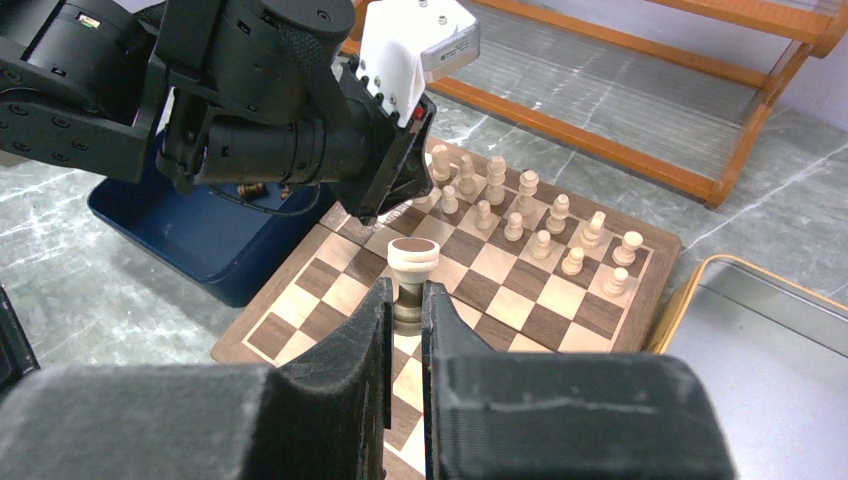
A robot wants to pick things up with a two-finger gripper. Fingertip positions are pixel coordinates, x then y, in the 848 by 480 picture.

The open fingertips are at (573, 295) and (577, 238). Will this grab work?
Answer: No

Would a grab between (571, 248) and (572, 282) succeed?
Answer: Yes

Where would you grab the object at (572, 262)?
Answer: [[554, 262], [588, 267]]

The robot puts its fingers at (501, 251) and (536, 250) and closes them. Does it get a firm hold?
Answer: No

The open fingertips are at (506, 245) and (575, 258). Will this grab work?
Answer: No

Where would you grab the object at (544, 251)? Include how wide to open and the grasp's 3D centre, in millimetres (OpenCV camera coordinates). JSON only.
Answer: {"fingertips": [[523, 252], [557, 246]], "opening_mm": 29, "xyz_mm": [91, 10, 365]}

